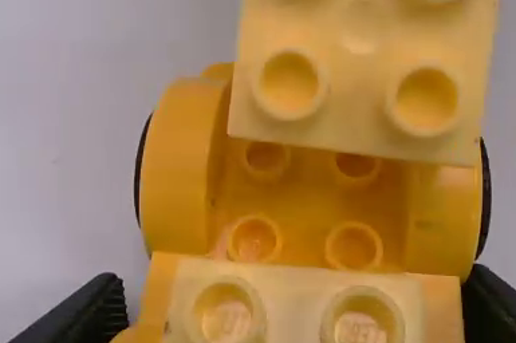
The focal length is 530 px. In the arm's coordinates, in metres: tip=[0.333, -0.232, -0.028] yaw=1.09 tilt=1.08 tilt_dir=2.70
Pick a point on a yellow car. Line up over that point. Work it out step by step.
Yellow car: at (174, 177)
Spot straight below the gripper: (288, 299)
Error right in the image ≈ -0.015 m
Error up in the image ≈ 0.011 m
Image right, in the arm's axes = (cos(yaw), sin(yaw)) = (cos(1.09), sin(1.09)) = (0.462, 0.887)
Image up, in the arm's axes = (-sin(yaw), cos(yaw)) = (-0.887, 0.462)
Move = error right × image right + error up × image up = -0.015 × (0.462, 0.887) + 0.011 × (-0.887, 0.462) = (-0.017, -0.008) m
Goal = tip + move = (0.333, -0.232) + (-0.017, -0.008) = (0.316, -0.240) m
Length of the move = √((-0.017)² + (-0.008)²) = 0.019 m
Already lined up (within 0.02 m)? 0.019 < 0.02, so yes
